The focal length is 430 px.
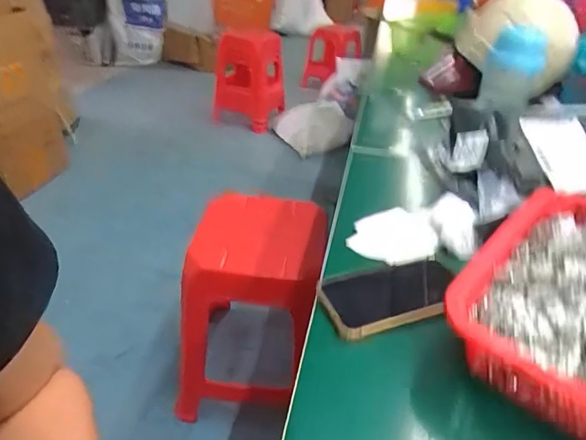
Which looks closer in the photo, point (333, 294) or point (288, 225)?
point (333, 294)

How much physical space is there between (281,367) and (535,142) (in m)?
0.89

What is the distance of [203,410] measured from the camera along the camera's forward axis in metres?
1.09

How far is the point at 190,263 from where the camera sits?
93.0 cm

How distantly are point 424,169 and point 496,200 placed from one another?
0.709ft

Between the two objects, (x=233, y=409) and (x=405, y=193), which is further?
(x=233, y=409)

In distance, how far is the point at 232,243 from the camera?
110.6 cm

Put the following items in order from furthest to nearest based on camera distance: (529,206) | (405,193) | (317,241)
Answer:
(317,241) > (405,193) > (529,206)

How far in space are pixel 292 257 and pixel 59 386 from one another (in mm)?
800

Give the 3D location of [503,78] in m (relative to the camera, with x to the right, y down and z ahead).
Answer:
(0.435, -0.292, 0.893)

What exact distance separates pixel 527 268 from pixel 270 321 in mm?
890

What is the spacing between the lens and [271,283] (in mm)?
837

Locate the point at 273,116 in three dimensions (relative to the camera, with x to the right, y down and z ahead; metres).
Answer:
(-0.121, -0.627, 2.625)

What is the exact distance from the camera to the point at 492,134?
0.58m

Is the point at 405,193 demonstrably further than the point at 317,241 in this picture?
No

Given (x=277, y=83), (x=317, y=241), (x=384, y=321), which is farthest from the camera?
(x=277, y=83)

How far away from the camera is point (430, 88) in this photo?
999 mm

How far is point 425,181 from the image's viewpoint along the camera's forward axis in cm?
72.2

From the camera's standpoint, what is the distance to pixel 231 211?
1097 mm

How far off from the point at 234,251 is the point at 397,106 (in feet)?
1.76

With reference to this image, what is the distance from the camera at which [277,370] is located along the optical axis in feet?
4.01

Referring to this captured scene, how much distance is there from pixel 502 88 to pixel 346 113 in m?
1.96

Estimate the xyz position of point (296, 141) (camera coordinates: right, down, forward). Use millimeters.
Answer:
(24, -468, 2571)
